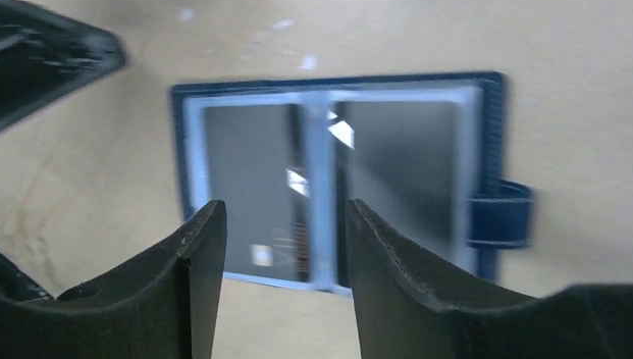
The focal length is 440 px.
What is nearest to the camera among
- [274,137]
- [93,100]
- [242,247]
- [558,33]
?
[558,33]

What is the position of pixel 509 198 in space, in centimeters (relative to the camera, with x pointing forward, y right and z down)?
(17.5, 7.4, 0.7)

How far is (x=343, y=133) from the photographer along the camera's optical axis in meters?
0.192

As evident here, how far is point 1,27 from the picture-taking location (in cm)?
13.7

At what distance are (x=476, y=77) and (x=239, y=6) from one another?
0.369ft

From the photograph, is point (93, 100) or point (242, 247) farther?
point (93, 100)

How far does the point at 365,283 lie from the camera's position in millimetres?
113

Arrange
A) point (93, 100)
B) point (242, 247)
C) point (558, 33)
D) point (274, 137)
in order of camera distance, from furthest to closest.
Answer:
point (93, 100) → point (242, 247) → point (274, 137) → point (558, 33)

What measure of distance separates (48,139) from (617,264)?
310 millimetres

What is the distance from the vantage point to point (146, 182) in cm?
25.2

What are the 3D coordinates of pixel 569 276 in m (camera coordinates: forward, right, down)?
(0.183, 0.100, 0.039)

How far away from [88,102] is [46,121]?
1.64 inches

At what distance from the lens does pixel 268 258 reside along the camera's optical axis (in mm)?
222

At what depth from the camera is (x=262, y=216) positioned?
21.9 cm

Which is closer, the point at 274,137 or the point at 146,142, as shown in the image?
the point at 274,137

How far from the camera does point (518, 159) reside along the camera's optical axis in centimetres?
18.0

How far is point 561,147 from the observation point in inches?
6.82

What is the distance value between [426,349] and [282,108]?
150 mm

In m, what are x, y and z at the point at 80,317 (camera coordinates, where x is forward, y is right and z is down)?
(0.045, -0.025, 0.015)

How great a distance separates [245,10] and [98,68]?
77 millimetres

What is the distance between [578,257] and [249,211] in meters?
0.143

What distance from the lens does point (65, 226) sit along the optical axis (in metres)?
0.286

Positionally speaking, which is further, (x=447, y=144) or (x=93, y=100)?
(x=93, y=100)
